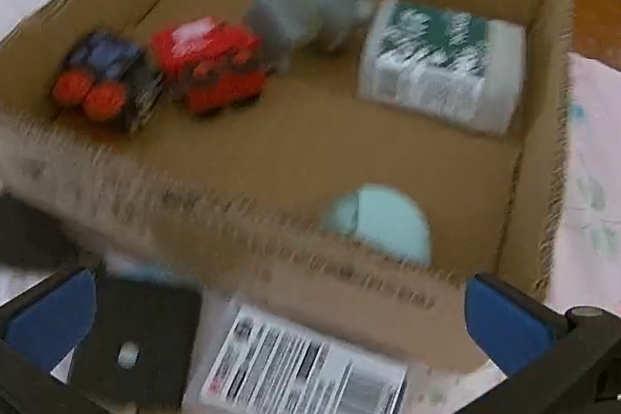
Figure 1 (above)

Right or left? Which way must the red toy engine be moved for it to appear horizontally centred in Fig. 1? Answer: Right.
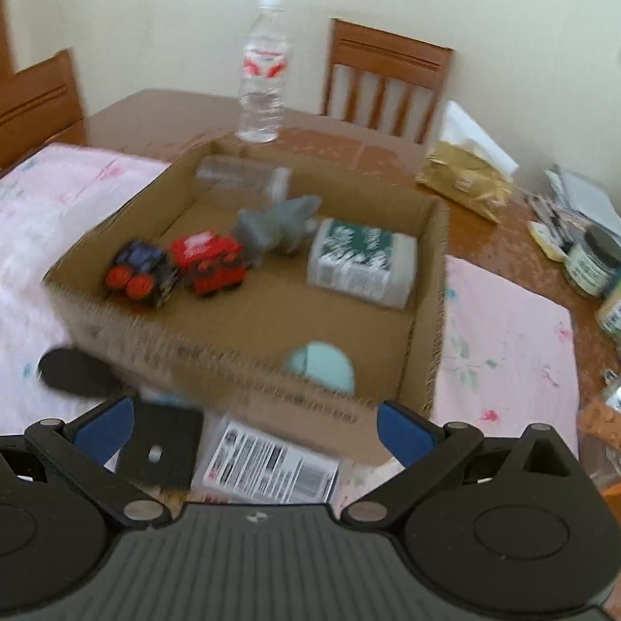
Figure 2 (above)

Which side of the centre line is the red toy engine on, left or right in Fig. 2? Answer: Left.
